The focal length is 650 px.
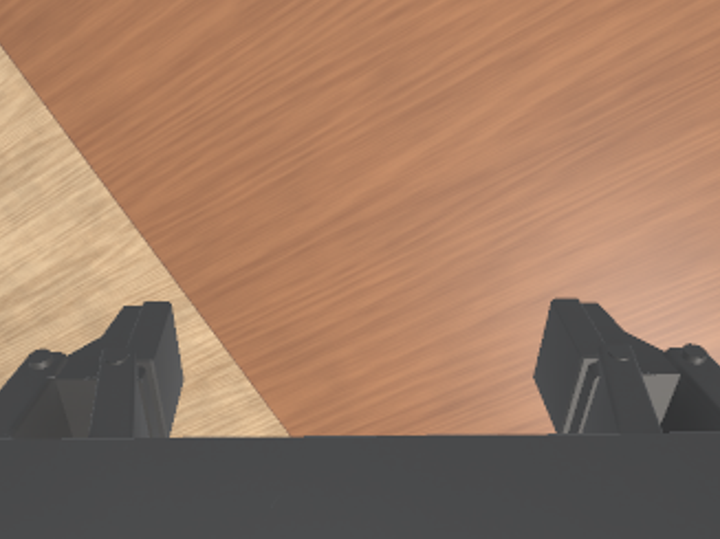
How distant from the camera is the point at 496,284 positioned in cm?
28.8

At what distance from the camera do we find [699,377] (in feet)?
0.418

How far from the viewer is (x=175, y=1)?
0.243 metres

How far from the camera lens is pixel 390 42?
246 millimetres

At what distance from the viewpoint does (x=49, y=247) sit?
1.120 metres

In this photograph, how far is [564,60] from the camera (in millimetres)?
246

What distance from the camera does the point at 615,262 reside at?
0.281 metres

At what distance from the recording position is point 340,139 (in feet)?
0.864

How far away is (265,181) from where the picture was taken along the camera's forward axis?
273 millimetres

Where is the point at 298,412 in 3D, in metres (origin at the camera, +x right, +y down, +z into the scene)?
(-0.032, 0.073, 0.326)
